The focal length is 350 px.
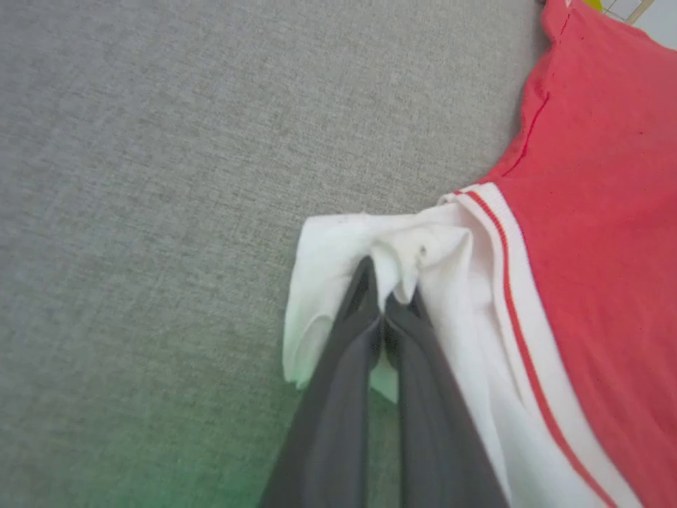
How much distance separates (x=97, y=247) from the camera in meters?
0.097

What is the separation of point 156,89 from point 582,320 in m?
0.167

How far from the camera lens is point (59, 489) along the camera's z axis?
0.260 feet

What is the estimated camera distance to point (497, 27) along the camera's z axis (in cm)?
18.1

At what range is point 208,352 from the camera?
9.3cm

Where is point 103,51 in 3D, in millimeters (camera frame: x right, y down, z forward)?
(-82, -71, 121)

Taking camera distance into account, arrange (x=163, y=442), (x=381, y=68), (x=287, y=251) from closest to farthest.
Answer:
(x=163, y=442), (x=287, y=251), (x=381, y=68)

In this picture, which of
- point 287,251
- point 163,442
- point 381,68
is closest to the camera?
point 163,442

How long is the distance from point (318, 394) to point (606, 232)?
0.134m

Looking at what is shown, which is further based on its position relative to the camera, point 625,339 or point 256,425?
point 625,339

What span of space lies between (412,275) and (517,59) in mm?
158

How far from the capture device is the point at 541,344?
0.352ft

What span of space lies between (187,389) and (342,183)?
7.5 centimetres

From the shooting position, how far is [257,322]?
9.7cm

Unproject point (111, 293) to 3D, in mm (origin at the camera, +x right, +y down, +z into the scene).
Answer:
(-59, 10, 94)

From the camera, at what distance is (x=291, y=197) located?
11.2 cm

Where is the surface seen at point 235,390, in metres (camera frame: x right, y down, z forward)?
(-0.026, 0.035, 0.091)

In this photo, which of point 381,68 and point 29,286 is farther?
point 381,68

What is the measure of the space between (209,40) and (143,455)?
13.8cm

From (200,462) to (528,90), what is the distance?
194mm

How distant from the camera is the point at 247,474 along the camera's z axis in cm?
8.6

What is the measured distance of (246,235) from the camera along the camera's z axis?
0.344ft

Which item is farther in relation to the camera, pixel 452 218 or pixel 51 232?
pixel 452 218
